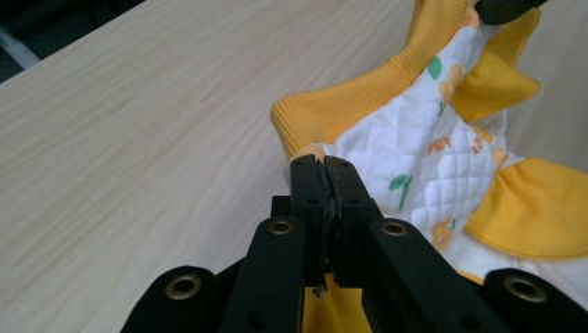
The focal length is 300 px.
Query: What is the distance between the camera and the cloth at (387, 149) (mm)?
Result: Close to 104mm.
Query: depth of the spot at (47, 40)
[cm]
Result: It's roughly 129.2cm from the lens.
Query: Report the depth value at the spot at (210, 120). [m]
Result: That's 0.266m.
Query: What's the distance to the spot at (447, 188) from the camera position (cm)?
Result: Maybe 13.0cm.
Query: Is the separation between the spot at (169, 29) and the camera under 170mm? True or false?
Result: False.
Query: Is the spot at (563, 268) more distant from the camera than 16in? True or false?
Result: False.
